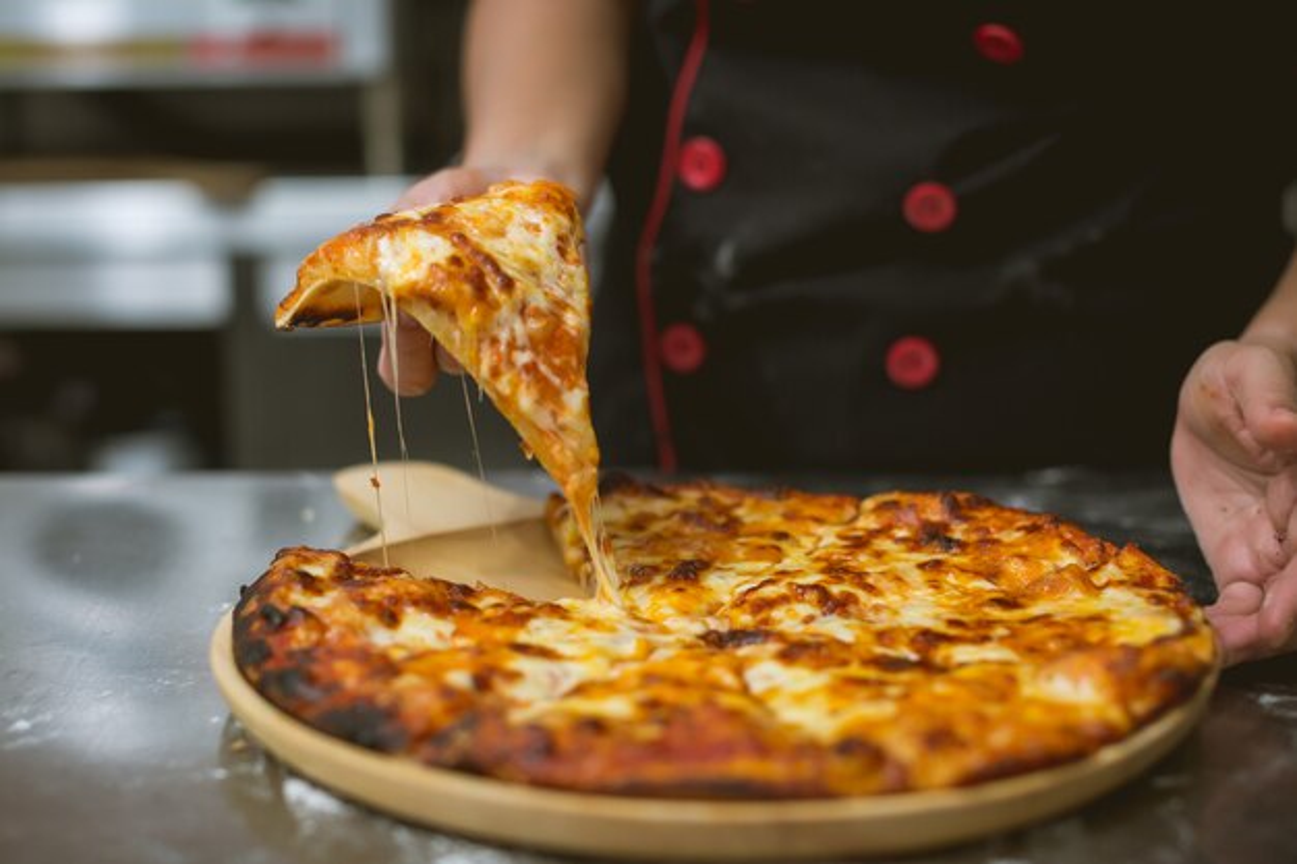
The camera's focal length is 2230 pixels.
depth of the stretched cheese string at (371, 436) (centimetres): 77.7
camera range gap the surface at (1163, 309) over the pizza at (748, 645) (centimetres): 27.3
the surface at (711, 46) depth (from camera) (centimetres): 98.5
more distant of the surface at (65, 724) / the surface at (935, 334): surface at (935, 334)
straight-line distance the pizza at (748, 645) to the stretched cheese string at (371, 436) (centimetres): 16.5
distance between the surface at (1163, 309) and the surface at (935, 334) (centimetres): 10.0
